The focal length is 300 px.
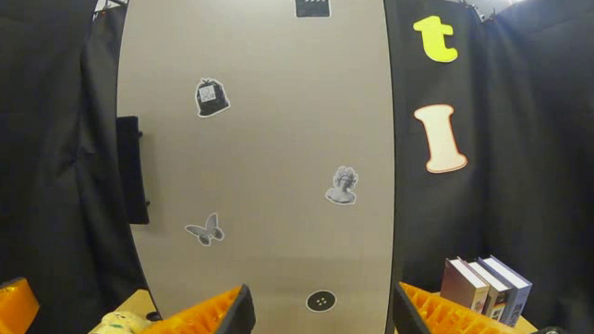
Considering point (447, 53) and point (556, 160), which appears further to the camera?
point (447, 53)

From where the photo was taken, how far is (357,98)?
349 millimetres

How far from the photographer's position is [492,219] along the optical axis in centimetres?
102.2

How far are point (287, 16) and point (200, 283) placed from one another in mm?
423

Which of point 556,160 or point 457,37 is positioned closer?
point 556,160

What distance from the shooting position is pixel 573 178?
0.682 meters

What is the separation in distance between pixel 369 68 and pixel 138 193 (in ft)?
1.151

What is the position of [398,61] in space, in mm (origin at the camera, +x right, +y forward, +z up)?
(131, 346, 156)

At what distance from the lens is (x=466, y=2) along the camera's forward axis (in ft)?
4.080

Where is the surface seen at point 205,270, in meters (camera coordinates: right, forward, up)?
(-0.128, 0.372, -0.161)

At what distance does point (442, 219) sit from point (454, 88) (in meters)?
0.659

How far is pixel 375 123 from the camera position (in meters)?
0.356

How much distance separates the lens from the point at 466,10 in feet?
4.048

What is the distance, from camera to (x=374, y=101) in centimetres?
35.1

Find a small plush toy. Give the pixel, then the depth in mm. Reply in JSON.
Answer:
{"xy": [121, 324], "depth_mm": 462}

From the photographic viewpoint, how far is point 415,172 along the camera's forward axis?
1074mm

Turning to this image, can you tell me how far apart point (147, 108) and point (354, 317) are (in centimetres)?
44.6

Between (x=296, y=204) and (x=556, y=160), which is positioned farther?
(x=556, y=160)
